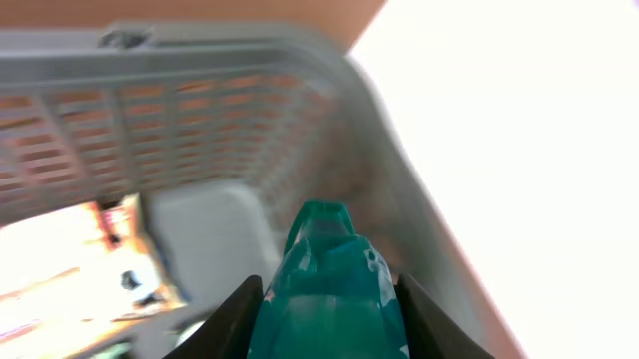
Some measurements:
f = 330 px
From where the camera stands, is point 499,191 or point 312,78 closer?
[A] point 499,191 [B] point 312,78

B

Judging from the image, how far is point 562,342 from point 312,78?
[A] 0.253 m [B] 0.389 m [C] 0.597 m [D] 0.917 m

C

Is point 403,61 less than 1 m out from the lens?
[A] Yes [B] No

A

which one is more distant point 562,342 or point 164,321
[A] point 562,342 [B] point 164,321

A

Taking depth into account, what's the distance between point 403,61 and point 499,191?
[A] 0.280 m [B] 0.468 m

A

Is point 141,245 at less than 0.23 m from the camera?
[A] No [B] Yes

A

distance camera point 186,118
[A] 0.274 m [B] 0.163 m

A

What distance is there between point 141,245 and point 186,118?
[A] 0.305 m [B] 0.159 m

B

